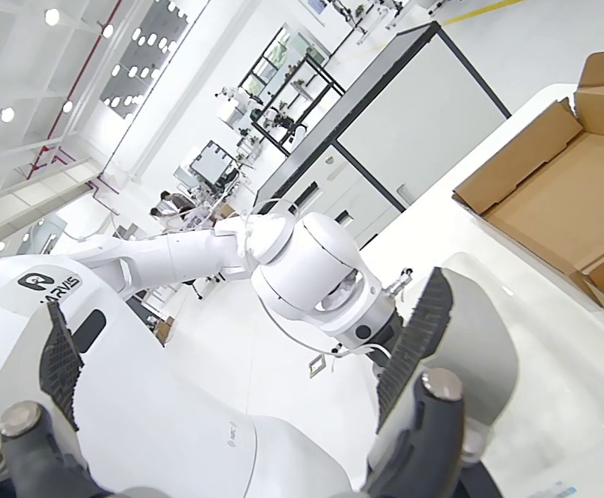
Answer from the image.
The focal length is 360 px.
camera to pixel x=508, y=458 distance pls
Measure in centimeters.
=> 37.3
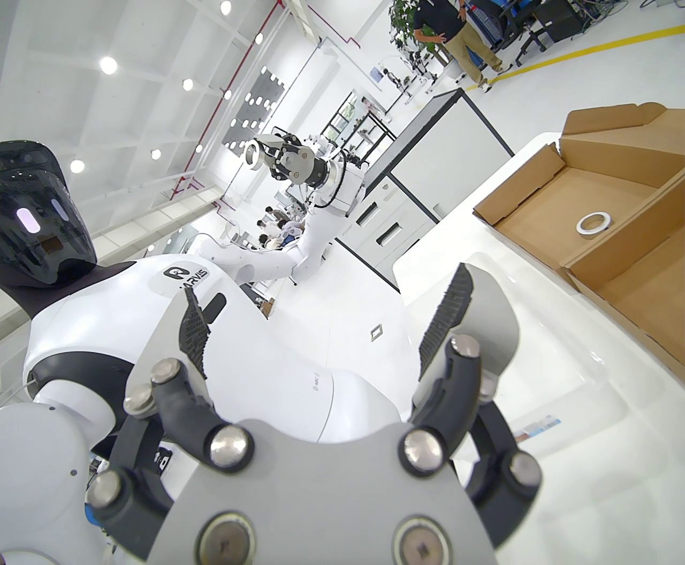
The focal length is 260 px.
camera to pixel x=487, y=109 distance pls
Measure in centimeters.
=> 304.4
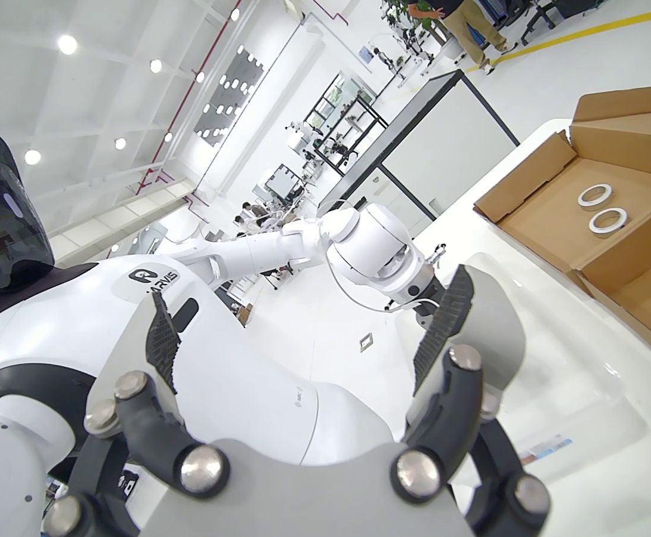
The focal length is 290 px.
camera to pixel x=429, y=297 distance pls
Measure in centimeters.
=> 39.5
